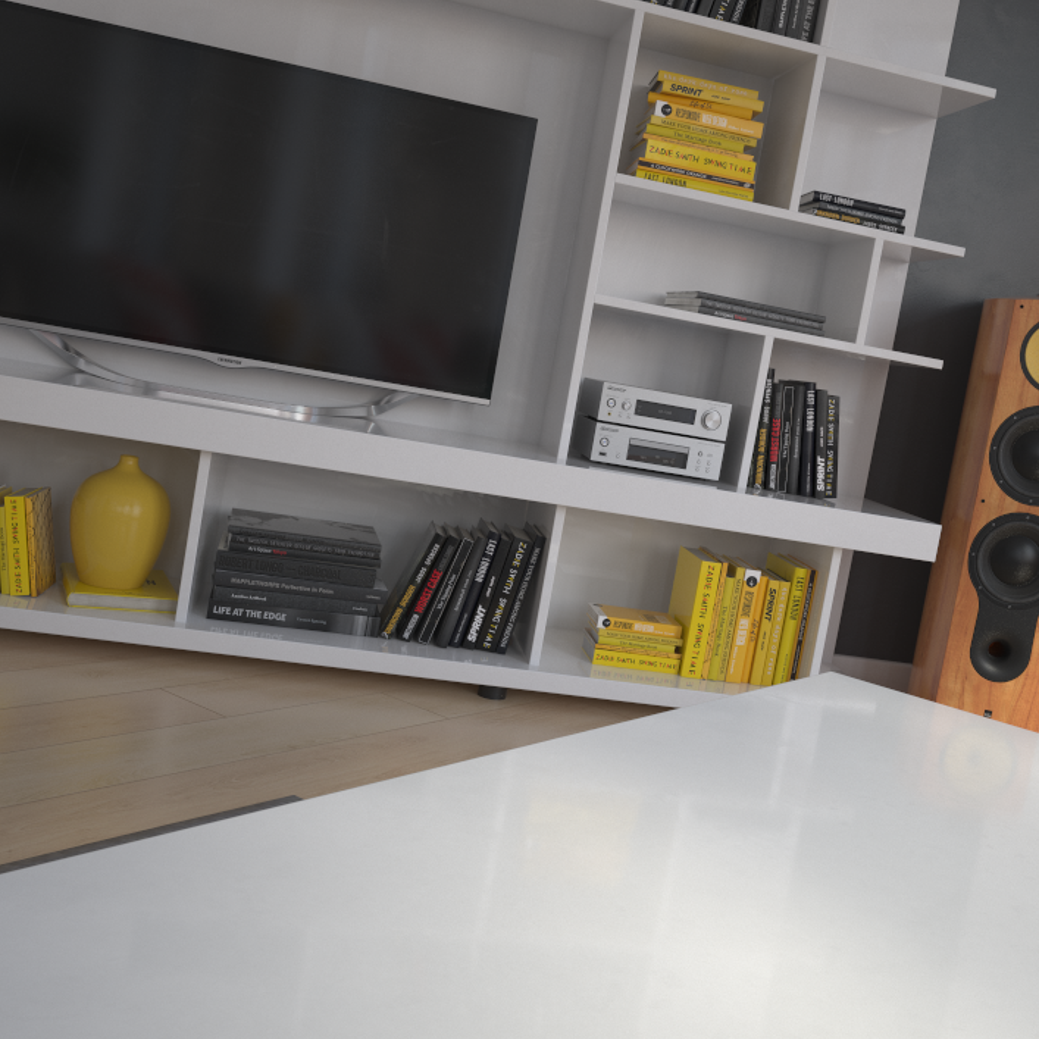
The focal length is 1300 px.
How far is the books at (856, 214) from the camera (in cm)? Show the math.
Edge pixels: (800, 205), (901, 220)
Real span ≈ 22.9 cm
Span in the image = √((901 − 800)² + (220 − 205)²) = 102 px
Distance = focal length × real span ÷ span in the image = 1300 × 22.9 ÷ 102 = 291.9 cm
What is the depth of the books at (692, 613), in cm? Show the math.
Edge pixels: (701, 550), (681, 676)
Real span ≈ 28.4 cm
Span in the image = √((701 − 681)² + (676 − 550)²) = 128 px
Distance = focal length × real span ÷ span in the image = 1300 × 28.4 ÷ 128 = 288.4 cm
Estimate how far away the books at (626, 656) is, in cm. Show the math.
Edge pixels: (582, 647), (679, 669)
Real span ≈ 21.8 cm
Span in the image = √((679 − 582)² + (669 − 647)²) = 99 px
Distance = focal length × real span ÷ span in the image = 1300 × 21.8 ÷ 99 = 286.3 cm
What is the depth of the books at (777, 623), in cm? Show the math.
Edge pixels: (781, 576), (771, 684)
Real span ≈ 24.6 cm
Span in the image = √((781 − 771)² + (684 − 576)²) = 108 px
Distance = focal length × real span ÷ span in the image = 1300 × 24.6 ÷ 108 = 296.1 cm
